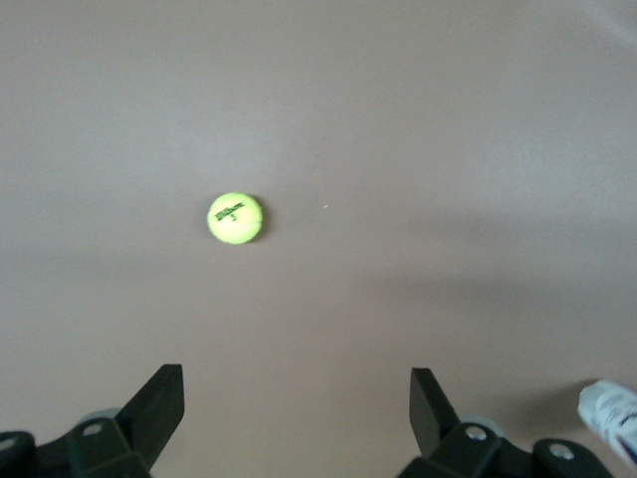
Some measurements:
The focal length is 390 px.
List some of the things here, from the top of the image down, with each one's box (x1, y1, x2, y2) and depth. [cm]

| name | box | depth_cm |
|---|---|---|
| yellow tennis ball | [207, 192, 263, 244] | 49.1 |
| white plastic bottle | [578, 379, 637, 471] | 51.2 |

